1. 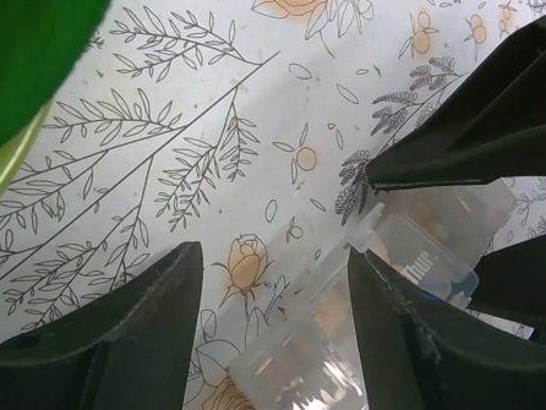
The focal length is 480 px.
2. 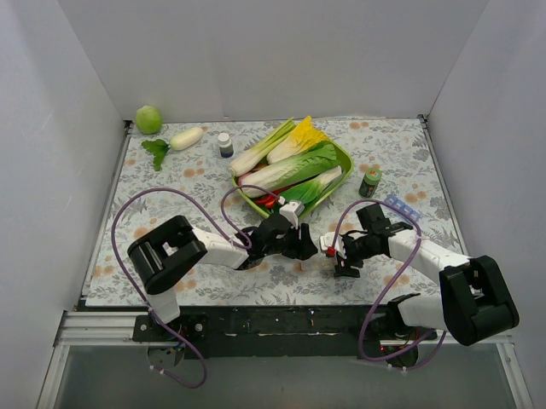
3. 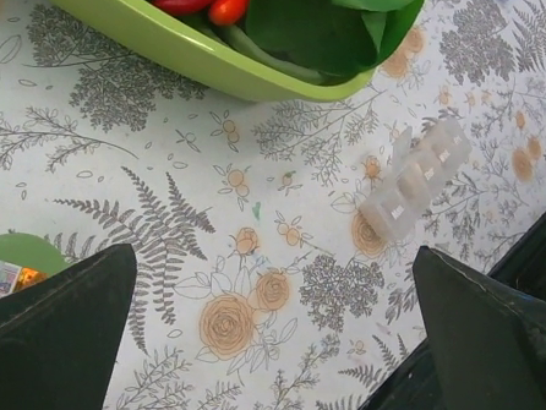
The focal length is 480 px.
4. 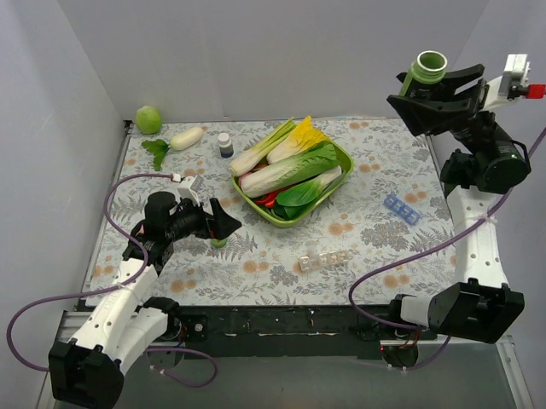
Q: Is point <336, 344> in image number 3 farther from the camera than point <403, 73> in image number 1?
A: Yes
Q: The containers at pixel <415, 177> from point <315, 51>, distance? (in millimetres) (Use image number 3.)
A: 158
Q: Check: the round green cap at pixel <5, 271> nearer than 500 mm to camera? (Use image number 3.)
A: Yes
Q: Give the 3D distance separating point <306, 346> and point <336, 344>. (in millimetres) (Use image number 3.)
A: 28
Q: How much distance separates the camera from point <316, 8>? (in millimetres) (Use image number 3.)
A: 268
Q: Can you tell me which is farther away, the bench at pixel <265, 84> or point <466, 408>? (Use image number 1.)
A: bench at pixel <265, 84>
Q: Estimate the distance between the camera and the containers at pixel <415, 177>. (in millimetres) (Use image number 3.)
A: 397
